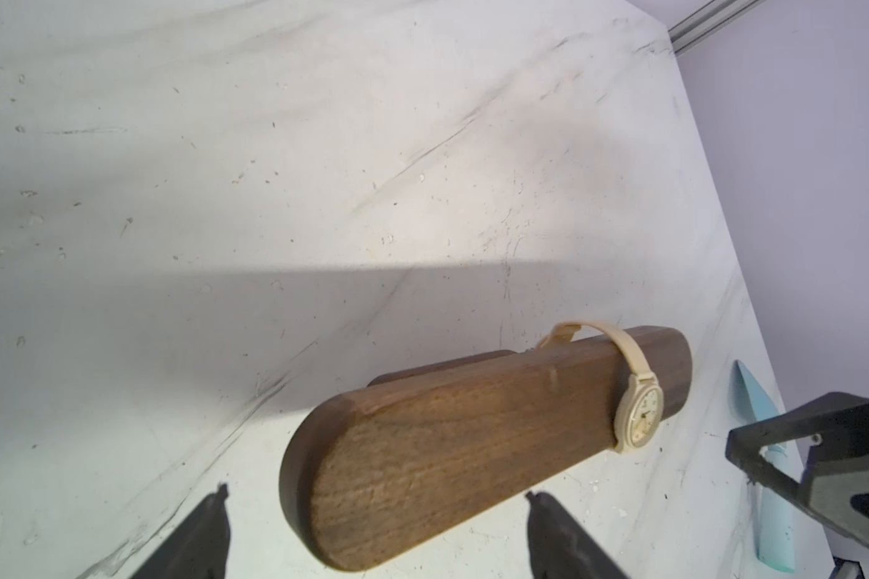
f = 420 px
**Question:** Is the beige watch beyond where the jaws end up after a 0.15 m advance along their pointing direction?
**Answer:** No.

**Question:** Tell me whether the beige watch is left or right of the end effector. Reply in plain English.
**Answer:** In this image, the beige watch sits on the gripper's right.

